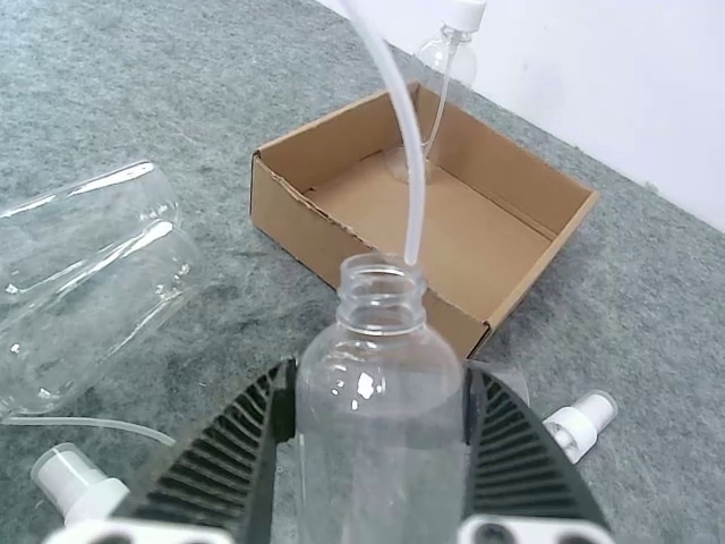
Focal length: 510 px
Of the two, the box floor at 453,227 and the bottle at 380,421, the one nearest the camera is the bottle.
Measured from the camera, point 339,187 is 356 mm away.
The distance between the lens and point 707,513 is 263 mm.
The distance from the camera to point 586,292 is 349 mm.
